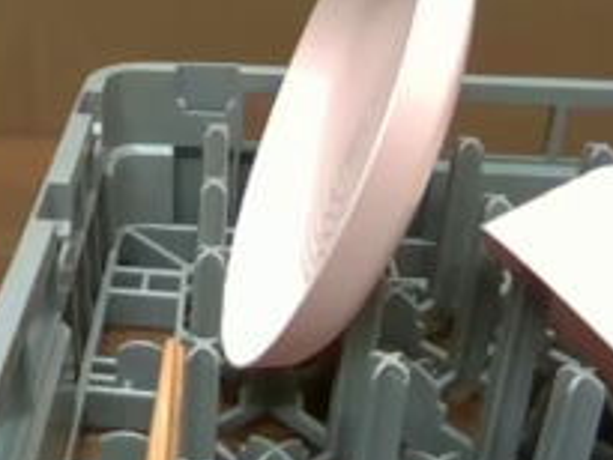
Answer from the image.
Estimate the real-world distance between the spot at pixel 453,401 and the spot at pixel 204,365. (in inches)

Close to 6.4 inches.

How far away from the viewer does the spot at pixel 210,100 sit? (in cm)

Somewhere near 46.3 centimeters.

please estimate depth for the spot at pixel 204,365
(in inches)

About 10.9 inches from the camera.

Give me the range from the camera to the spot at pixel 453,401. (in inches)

16.3 inches.

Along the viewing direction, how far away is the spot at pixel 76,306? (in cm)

It's 36.4 centimeters away.

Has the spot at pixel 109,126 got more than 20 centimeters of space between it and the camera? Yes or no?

Yes.

